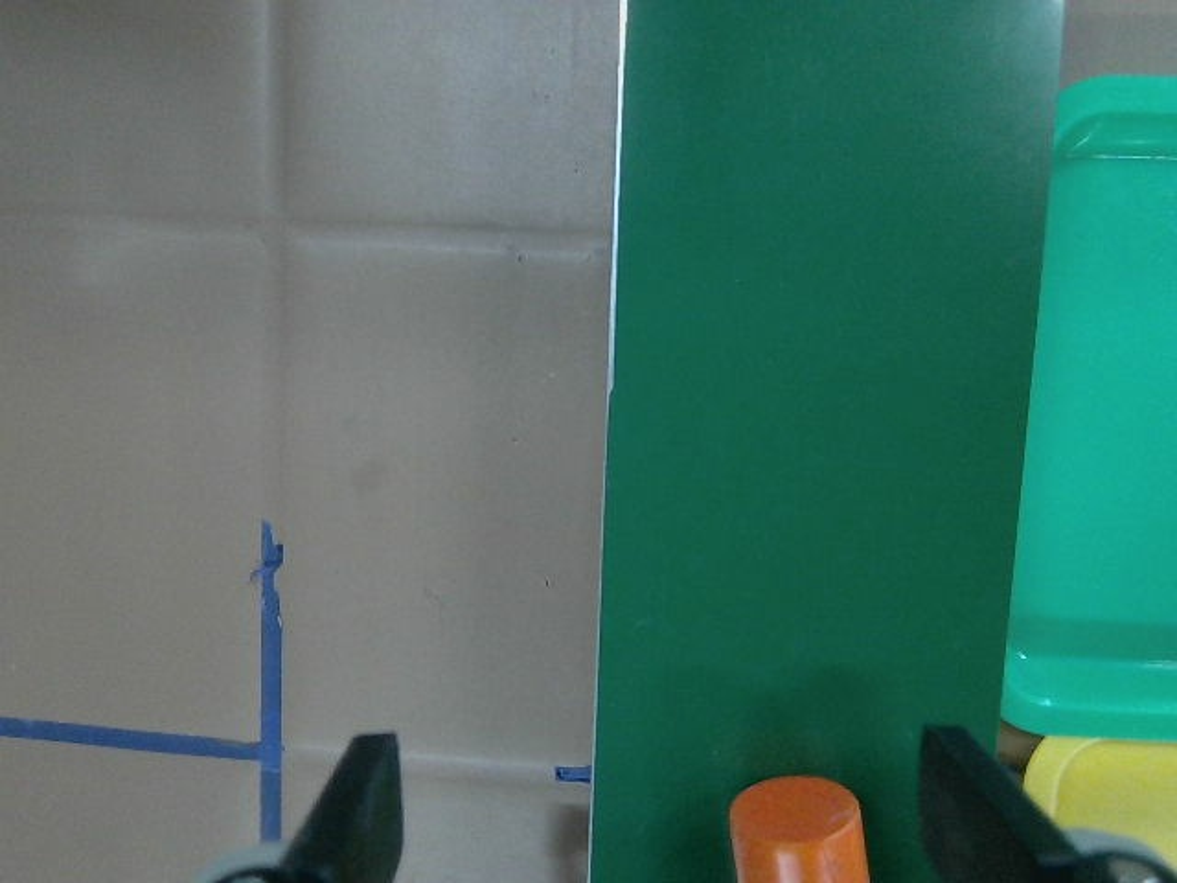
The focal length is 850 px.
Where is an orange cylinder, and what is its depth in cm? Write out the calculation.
Position in the image: (795, 823)
Edges: (731, 829), (861, 829)
Span in pixels = 861 - 731 = 130 px
Actual span ≈ 4.4 cm
Distance from the camera = focal length · actual span / span in pixels = 850 · 4.4 / 130 = 28.8 cm
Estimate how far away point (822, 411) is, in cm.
30.1
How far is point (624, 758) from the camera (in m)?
0.319
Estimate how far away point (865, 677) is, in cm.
31.1
